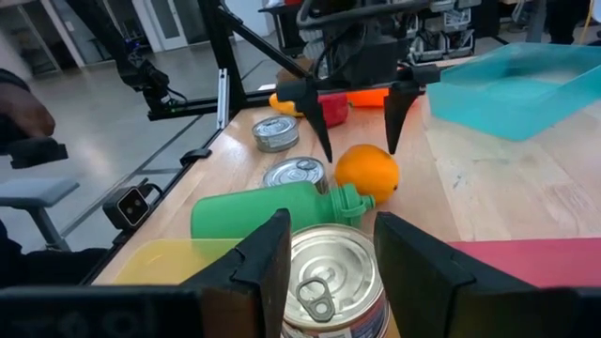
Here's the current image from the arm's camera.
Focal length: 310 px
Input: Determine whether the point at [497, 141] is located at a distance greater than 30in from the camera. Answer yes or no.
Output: no
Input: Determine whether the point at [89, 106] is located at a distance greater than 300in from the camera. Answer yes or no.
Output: no
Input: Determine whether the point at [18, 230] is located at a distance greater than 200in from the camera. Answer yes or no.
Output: no
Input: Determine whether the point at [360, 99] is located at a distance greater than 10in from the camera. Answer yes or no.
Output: yes
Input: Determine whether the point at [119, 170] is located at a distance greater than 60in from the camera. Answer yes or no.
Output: yes
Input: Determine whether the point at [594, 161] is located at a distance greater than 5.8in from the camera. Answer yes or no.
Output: yes
